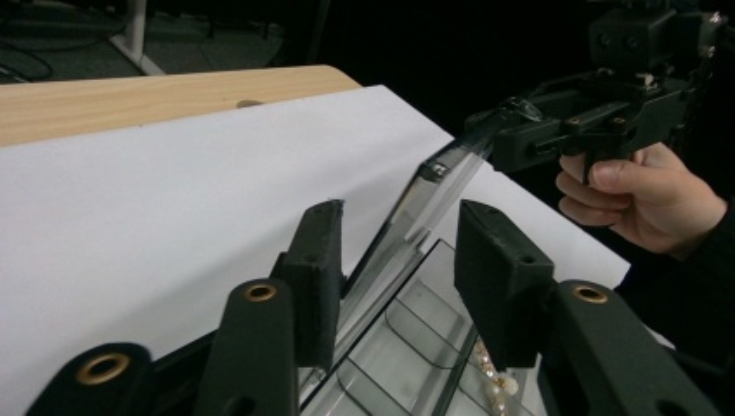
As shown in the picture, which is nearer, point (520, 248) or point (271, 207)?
point (520, 248)

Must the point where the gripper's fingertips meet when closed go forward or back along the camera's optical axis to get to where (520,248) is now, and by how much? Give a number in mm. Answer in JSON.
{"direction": "back", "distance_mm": 38}

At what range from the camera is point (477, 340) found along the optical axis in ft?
0.945

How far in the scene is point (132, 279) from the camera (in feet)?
0.682

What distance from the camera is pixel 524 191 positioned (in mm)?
542

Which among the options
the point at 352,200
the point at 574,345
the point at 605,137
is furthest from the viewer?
the point at 352,200

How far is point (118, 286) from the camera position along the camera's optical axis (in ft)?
0.661

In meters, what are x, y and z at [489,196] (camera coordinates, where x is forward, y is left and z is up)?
(0.479, -0.155, 0.015)

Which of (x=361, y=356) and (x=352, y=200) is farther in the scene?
(x=352, y=200)

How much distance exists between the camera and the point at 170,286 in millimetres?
215

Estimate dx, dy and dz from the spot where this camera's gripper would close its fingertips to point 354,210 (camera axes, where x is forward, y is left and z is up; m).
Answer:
(0.225, 0.021, 0.005)

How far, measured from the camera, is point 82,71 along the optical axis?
4.388 feet

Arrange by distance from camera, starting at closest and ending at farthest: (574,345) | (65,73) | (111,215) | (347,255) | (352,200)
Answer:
(574,345) < (111,215) < (347,255) < (352,200) < (65,73)

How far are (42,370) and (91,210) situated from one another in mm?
98

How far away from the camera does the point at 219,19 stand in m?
2.035

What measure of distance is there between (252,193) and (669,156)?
1.006 feet

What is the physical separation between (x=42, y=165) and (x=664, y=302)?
0.470 meters

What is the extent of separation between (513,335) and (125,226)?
9.31 inches

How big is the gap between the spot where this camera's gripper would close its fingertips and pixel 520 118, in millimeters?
162

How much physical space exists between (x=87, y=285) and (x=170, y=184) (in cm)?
9.3

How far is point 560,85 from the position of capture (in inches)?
10.48

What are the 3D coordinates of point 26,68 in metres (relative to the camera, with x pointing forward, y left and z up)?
(1.225, 1.117, 0.458)

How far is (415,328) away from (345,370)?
6.7 cm

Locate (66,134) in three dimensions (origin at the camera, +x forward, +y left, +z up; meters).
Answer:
(0.288, 0.233, 0.057)

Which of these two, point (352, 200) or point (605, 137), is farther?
point (352, 200)

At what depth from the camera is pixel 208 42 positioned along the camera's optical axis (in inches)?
74.27

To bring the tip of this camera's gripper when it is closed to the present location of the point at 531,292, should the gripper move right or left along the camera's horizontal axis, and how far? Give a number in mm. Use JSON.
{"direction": "right", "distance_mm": 22}
